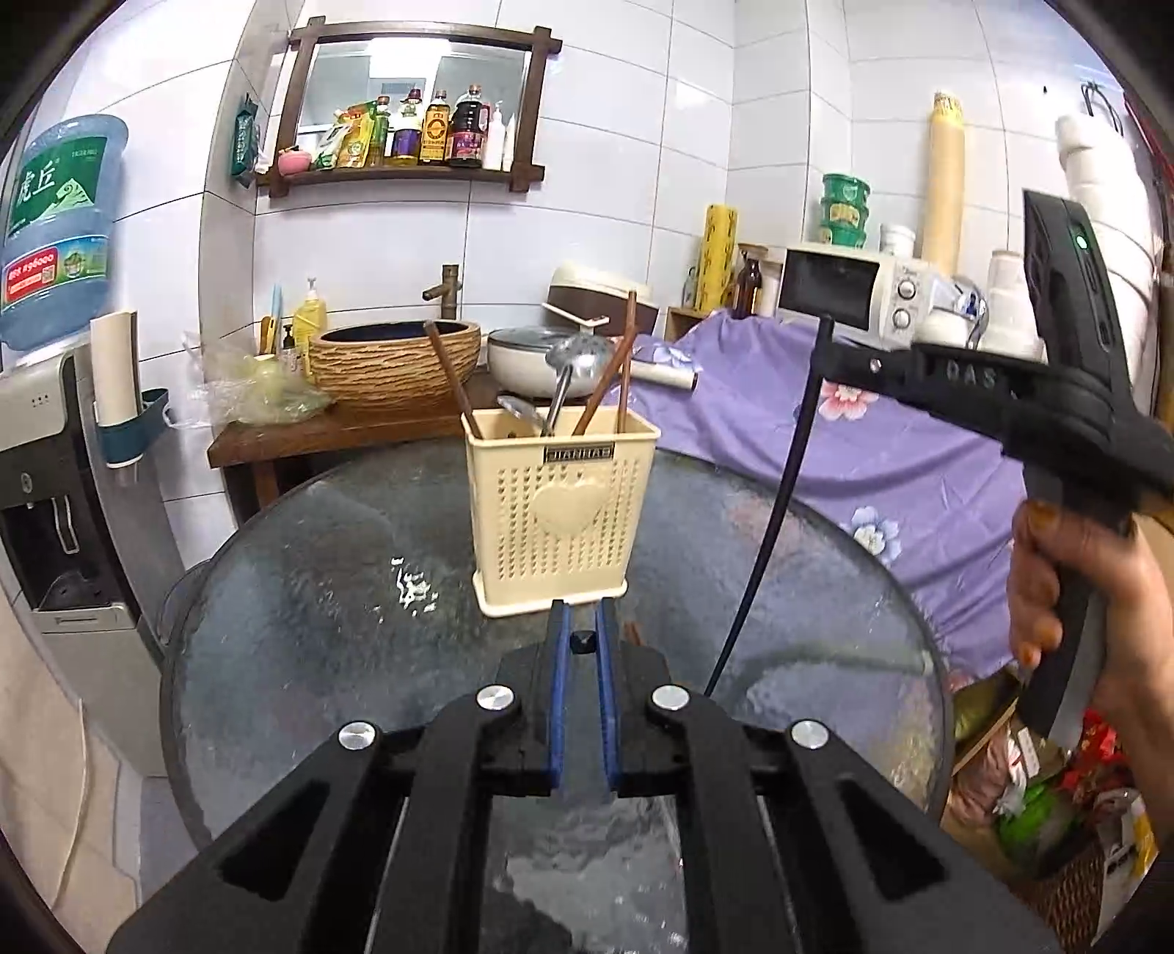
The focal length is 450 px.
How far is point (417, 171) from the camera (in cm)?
84.4
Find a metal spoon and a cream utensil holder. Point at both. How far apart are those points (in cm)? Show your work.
Metal spoon: pixel (580, 356), depth ≈ 36.6 cm
Cream utensil holder: pixel (556, 505), depth ≈ 33.5 cm
Offset across the image ≈ 12.5 cm
Depth offset = 36.6 − 33.5 = 3.1 cm
Distance = √(offset across the image² + depth offset²) = √(12.5² + 3.1²) = 12.9 cm
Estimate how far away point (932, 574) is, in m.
0.644
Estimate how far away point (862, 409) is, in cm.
83.4
